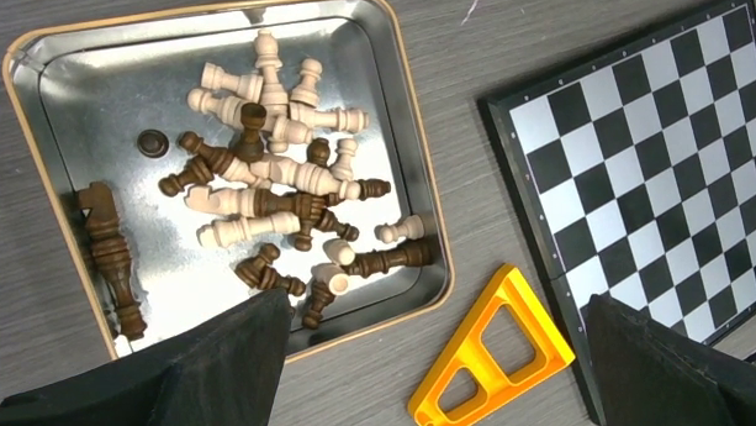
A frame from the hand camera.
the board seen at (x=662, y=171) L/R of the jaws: Right
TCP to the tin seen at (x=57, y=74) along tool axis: 16.1 cm
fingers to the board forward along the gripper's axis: 23.6 cm
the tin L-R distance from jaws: 19.9 cm left
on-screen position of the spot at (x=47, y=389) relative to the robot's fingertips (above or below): Below
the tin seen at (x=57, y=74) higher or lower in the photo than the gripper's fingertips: Higher
